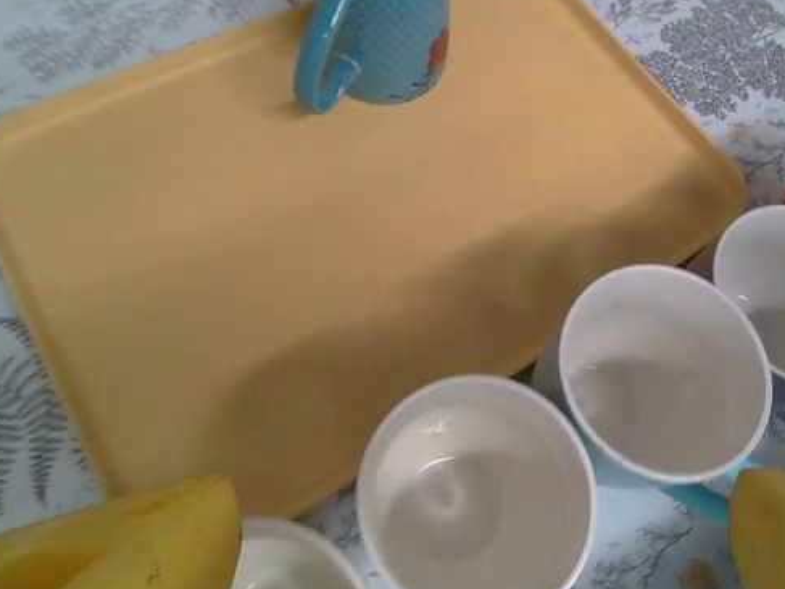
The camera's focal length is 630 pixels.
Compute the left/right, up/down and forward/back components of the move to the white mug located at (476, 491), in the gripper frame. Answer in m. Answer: 0.001 metres to the left, 0.154 metres down and 0.154 metres forward
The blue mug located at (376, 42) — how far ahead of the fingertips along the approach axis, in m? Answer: Approx. 0.293 metres
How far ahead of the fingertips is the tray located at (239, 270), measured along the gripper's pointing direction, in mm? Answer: Approx. 229 millimetres
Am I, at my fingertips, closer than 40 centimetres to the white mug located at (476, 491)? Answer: Yep
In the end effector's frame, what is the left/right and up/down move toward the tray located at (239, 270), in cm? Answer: 12.7 centimetres to the left and 7.3 centimetres down
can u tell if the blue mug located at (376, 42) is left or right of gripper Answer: Left
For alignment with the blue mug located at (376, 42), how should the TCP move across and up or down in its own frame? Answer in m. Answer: 0.056 metres to the left and 0.034 metres up
